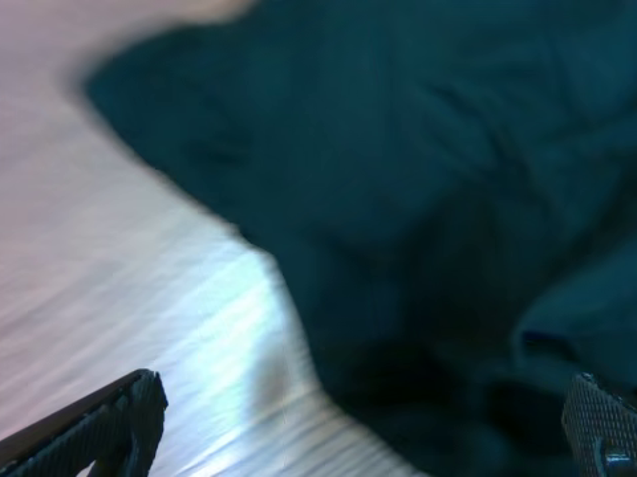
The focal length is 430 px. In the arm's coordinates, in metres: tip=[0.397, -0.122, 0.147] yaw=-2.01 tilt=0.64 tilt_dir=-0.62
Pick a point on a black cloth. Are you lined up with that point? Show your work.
Black cloth: pixel (498, 166)
Spot straight below the gripper: (329, 349)
Error right in the image ≈ 0.108 m
Error up in the image ≈ 0.116 m
Image right, in the arm's axes = (cos(yaw), sin(yaw)) = (cos(-2.01), sin(-2.01)) = (-0.425, -0.905)
Image up, in the arm's axes = (-sin(yaw), cos(yaw)) = (0.905, -0.425)
Move = error right · image right + error up · image up = 0.108 · (-0.425, -0.905) + 0.116 · (0.905, -0.425) = (0.059, -0.147) m
Target = tip + move = (0.397, -0.122) + (0.059, -0.147) = (0.456, -0.269) m
Length of the move = √(0.059² + (-0.147)²) = 0.158 m
Lined up (within 0.02 m)? 0.158 ≥ 0.02, so no
